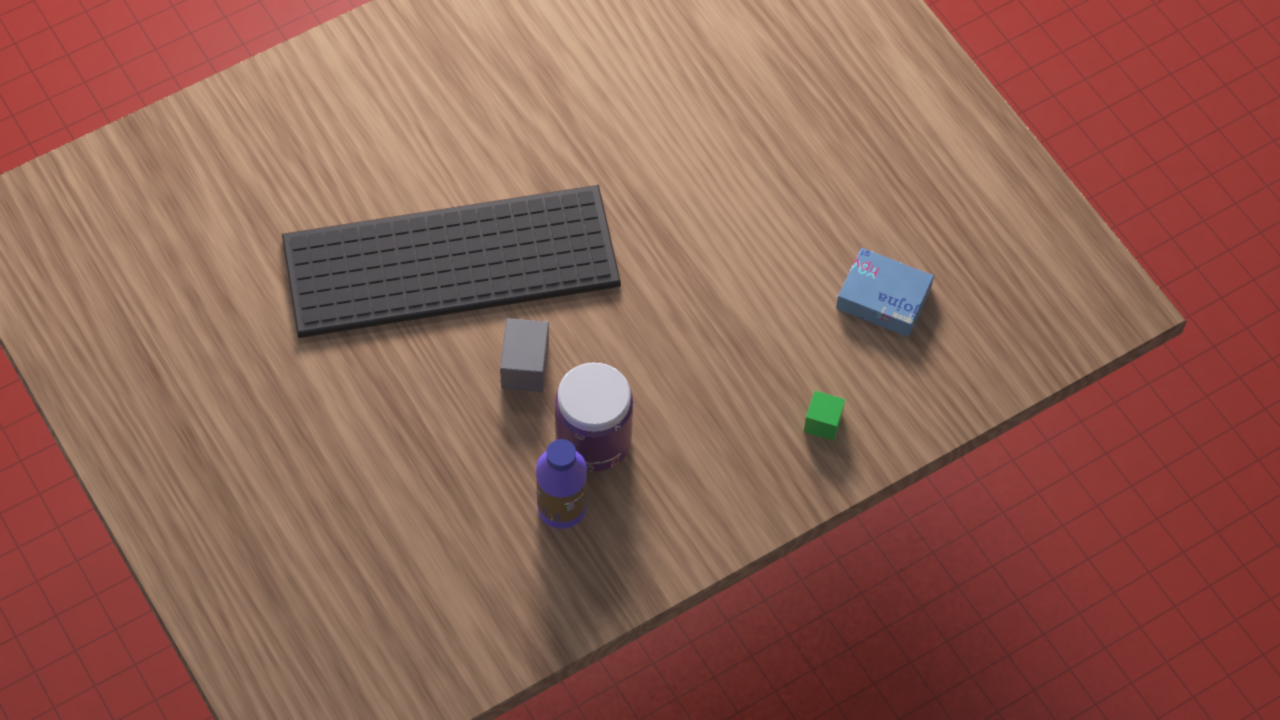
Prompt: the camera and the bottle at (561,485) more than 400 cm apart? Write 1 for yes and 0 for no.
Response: 0

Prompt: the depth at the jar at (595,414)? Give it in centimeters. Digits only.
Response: 273

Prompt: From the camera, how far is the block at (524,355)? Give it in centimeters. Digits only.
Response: 283

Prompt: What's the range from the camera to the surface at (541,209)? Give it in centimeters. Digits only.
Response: 295

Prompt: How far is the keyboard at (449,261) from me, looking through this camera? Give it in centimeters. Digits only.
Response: 292

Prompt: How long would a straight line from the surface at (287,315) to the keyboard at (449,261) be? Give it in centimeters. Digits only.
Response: 19

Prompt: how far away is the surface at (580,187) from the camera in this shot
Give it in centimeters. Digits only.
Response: 298

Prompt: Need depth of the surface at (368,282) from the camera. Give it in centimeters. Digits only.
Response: 291

